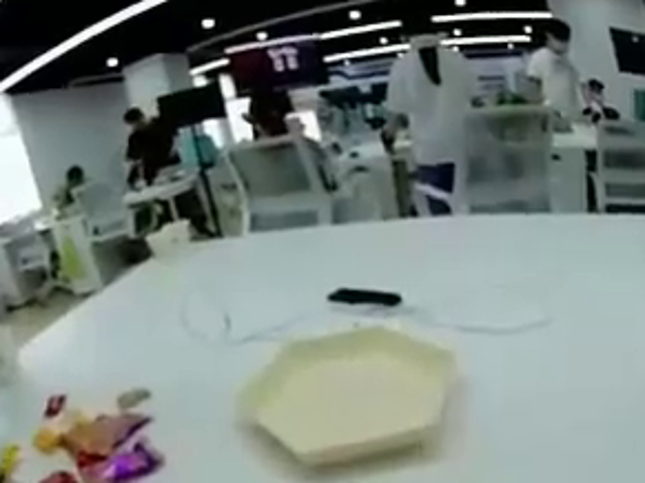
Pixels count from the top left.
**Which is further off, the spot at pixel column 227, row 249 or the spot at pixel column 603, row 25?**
the spot at pixel column 603, row 25

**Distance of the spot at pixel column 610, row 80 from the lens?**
about 4.33 m

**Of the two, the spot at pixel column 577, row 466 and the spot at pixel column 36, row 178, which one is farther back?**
the spot at pixel column 36, row 178

